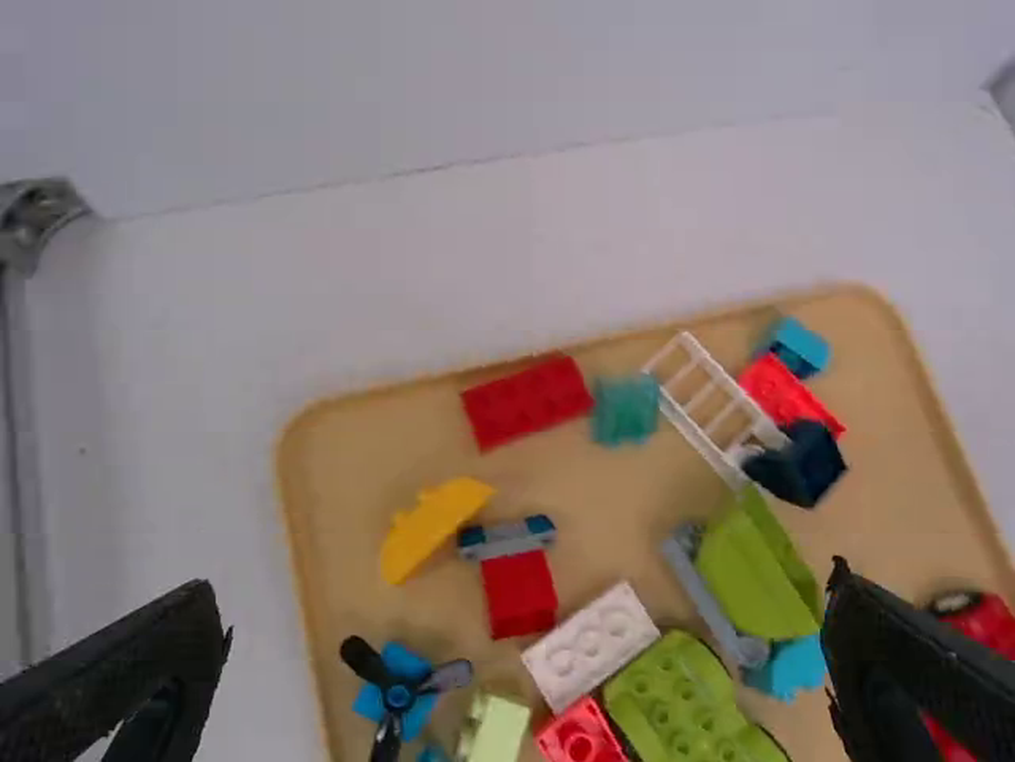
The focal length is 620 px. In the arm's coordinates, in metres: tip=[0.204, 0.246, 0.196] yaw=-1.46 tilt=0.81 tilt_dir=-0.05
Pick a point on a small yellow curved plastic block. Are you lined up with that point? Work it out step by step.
Small yellow curved plastic block: pixel (446, 507)
Where the gripper would land if lowered vertically: (451, 610)
Offset right in the image ≈ -0.005 m
Offset up in the image ≈ 0.046 m
Image right, in the arm's axes = (cos(yaw), sin(yaw)) = (cos(-1.46), sin(-1.46)) = (0.111, -0.994)
Image up, in the arm's axes = (-sin(yaw), cos(yaw)) = (0.994, 0.111)
Move = offset right × image right + offset up × image up = -0.005 × (0.111, -0.994) + 0.046 × (0.994, 0.111) = (0.045, 0.010) m
Target = tip + move = (0.204, 0.246) + (0.045, 0.010) = (0.249, 0.256) m
Distance to move = √(0.045² + 0.010²) = 0.046 m
Lined up (within 0.02 m)? 0.046 ≥ 0.02, so no
